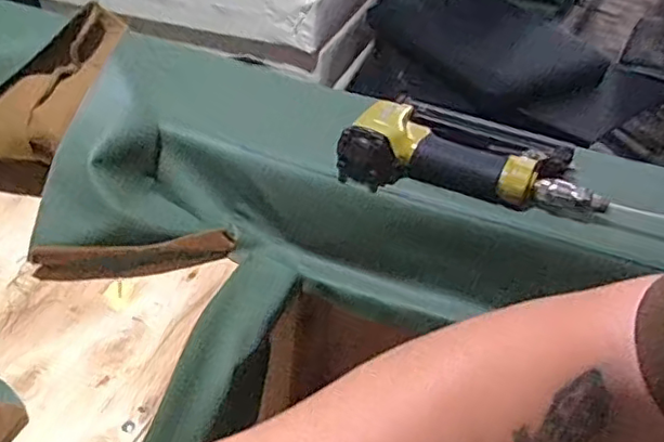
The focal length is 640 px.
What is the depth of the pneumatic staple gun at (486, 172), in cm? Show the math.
Edge pixels: (337, 168), (610, 204)
Physical size ≈ 26.3 cm
Apparent size = √((610 - 337)² + (204 - 168)²) = 275 px
Distance from the camera = focal length · physical size / apparent size = 640 · 26.3 / 275 = 61.2 cm
